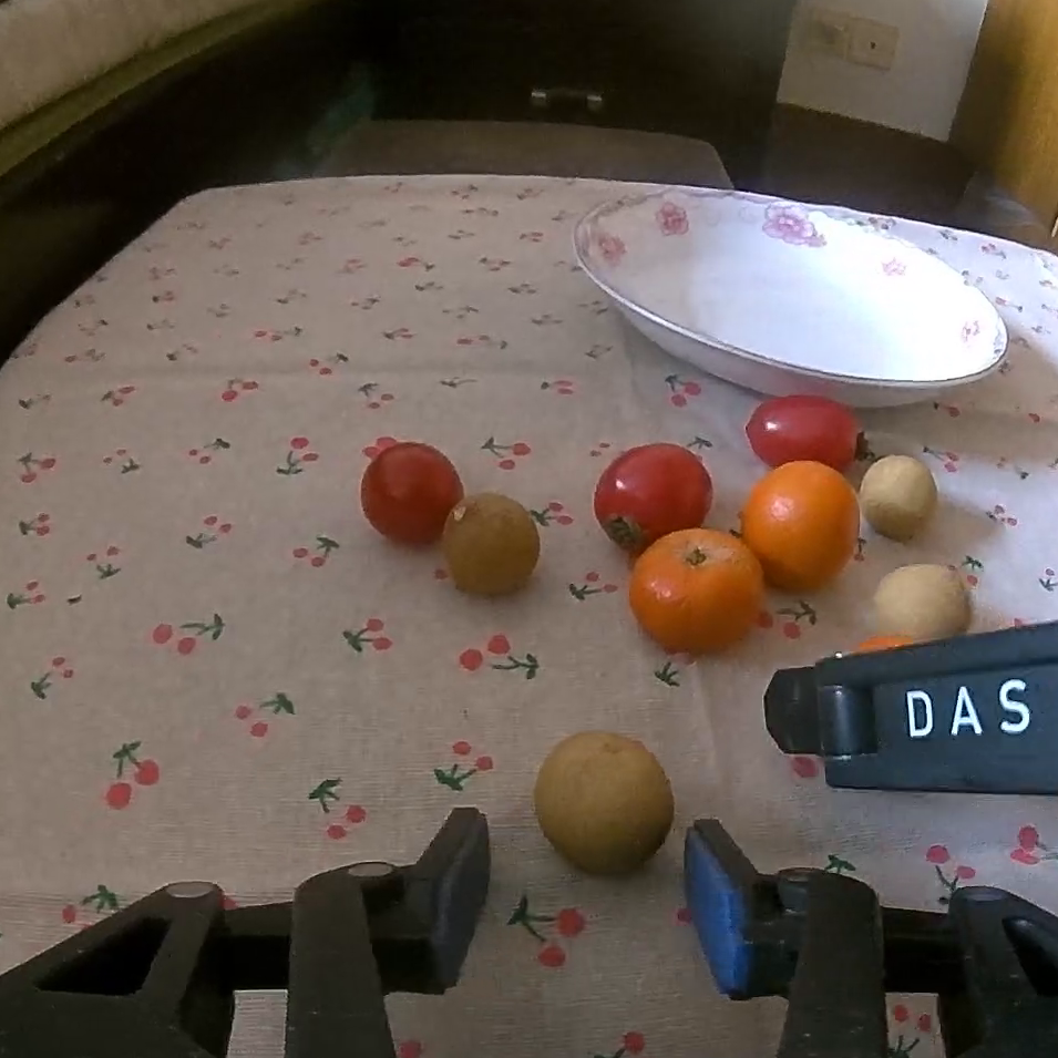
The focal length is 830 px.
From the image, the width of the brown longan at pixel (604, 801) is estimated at 2.8 centimetres.
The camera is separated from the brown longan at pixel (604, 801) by 15.8 centimetres.
